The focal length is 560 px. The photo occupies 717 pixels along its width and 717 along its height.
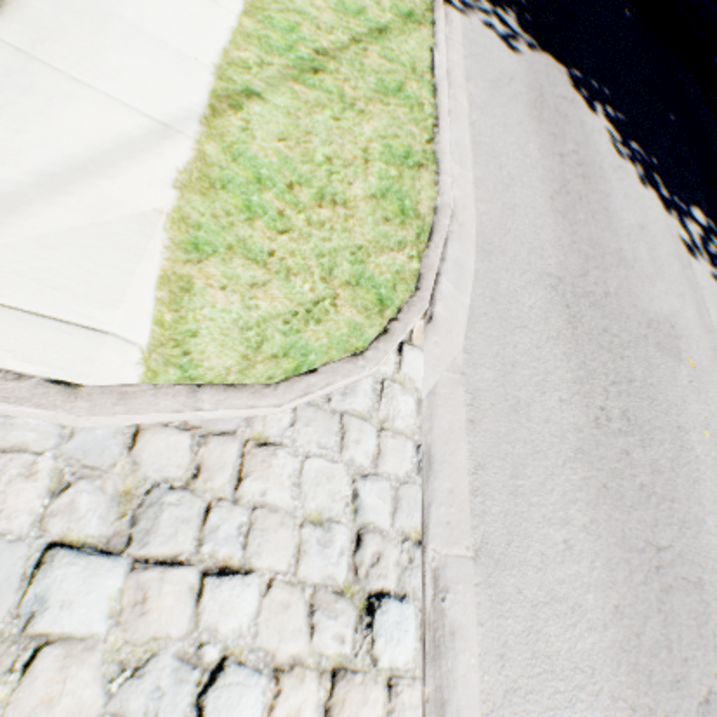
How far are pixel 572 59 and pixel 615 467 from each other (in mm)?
8109

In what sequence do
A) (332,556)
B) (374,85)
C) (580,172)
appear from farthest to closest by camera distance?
(580,172) > (374,85) > (332,556)

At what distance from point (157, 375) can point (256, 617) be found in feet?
4.08

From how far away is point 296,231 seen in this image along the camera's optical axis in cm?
386

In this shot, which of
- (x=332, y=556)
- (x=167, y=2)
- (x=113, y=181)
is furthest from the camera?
(x=167, y=2)

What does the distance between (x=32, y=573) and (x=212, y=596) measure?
68cm

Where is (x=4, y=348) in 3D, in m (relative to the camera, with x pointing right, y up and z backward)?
(-1.51, 0.03, -2.58)

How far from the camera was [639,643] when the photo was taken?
3483 mm

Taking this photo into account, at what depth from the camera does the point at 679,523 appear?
174 inches

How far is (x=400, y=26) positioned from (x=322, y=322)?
14.7 feet

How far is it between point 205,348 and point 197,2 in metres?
3.15

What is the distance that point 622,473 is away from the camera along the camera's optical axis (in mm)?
4381

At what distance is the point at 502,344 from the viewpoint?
448cm

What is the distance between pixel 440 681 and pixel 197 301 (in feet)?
7.85

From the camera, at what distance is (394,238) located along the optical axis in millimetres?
4360

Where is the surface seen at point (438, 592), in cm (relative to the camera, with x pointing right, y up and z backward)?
(45, -132, -297)

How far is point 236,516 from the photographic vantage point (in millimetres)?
2670

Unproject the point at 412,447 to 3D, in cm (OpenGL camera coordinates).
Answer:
(35, -57, -345)

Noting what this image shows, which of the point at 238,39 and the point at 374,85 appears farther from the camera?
the point at 374,85

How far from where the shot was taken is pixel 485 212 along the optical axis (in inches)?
217

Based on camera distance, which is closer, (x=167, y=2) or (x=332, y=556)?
(x=332, y=556)

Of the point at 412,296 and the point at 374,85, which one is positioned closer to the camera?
the point at 412,296

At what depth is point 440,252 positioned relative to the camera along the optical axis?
15.0ft
